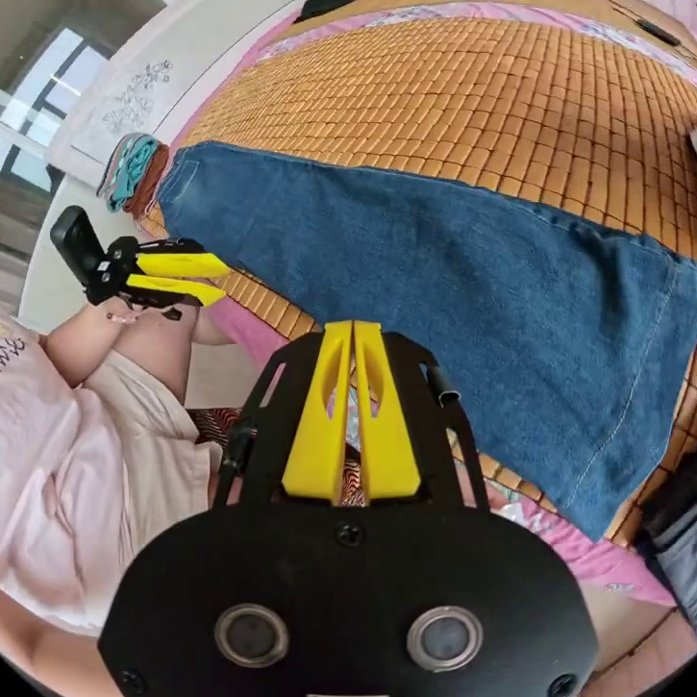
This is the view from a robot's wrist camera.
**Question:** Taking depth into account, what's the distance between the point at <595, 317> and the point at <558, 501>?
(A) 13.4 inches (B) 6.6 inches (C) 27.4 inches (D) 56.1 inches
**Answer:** B

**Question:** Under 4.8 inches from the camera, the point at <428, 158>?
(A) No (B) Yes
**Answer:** A

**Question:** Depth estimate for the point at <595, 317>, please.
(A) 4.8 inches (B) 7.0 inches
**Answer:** B

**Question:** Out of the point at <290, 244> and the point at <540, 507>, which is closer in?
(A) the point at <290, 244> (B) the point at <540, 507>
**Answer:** B

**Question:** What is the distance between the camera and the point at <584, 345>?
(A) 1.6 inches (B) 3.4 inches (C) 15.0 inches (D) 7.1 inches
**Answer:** D

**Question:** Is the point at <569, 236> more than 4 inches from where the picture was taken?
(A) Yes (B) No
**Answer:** A

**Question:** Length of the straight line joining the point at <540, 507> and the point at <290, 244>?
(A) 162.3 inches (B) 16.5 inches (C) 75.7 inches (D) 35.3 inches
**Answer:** B

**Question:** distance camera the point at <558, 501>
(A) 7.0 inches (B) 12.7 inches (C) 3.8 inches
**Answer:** A

